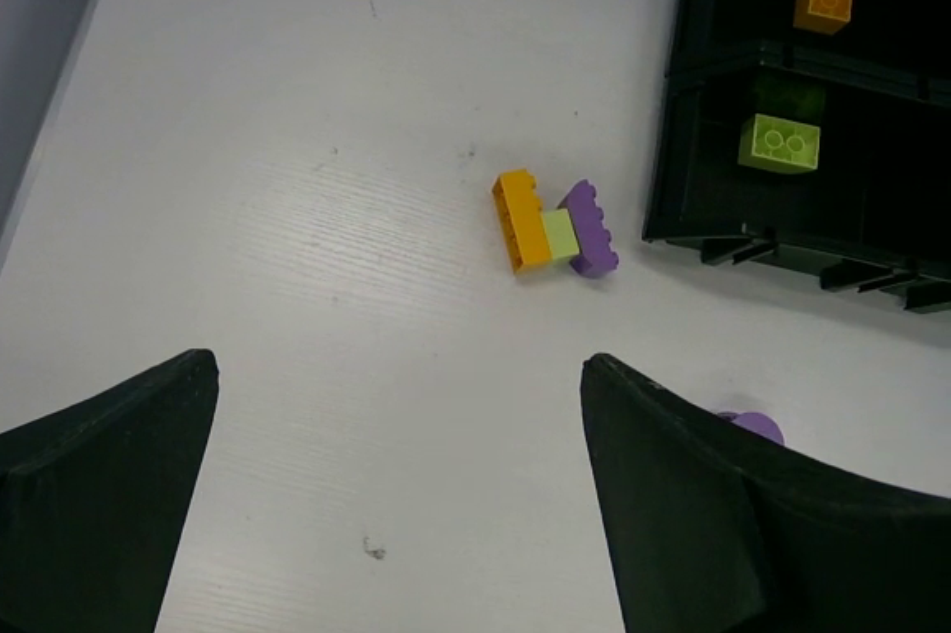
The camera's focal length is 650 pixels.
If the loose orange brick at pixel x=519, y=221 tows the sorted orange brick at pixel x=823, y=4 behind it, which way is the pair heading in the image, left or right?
Left.
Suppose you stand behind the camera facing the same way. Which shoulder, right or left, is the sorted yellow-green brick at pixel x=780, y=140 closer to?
Right.
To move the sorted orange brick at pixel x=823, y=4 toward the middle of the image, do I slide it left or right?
Left.
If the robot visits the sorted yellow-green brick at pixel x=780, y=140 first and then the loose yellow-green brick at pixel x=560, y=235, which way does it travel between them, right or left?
Left.
